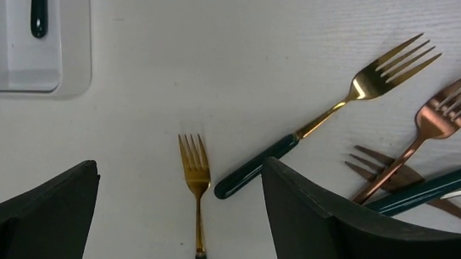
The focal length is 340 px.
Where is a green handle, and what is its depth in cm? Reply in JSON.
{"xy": [249, 171], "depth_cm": 27.3}
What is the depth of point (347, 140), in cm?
25.3
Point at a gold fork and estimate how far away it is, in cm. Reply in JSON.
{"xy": [388, 71], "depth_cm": 23.8}
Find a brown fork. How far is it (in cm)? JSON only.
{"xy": [405, 175], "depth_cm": 23.9}
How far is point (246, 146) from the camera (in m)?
0.28
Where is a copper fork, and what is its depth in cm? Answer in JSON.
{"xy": [437, 118], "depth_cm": 22.8}
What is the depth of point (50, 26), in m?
0.33
